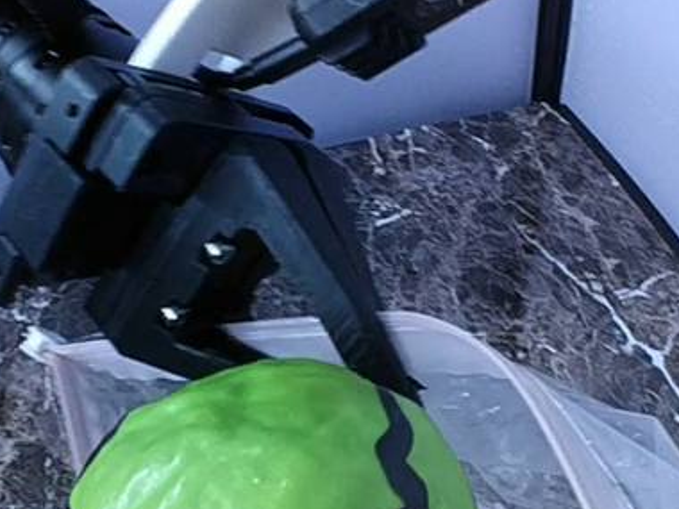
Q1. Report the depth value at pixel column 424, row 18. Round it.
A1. around 5 inches

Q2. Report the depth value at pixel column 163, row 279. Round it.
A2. around 6 inches

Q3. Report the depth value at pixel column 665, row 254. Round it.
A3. around 21 inches

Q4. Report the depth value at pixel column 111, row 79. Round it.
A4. around 5 inches

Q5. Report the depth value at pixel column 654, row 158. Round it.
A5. around 23 inches

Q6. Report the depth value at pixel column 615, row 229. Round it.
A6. around 22 inches

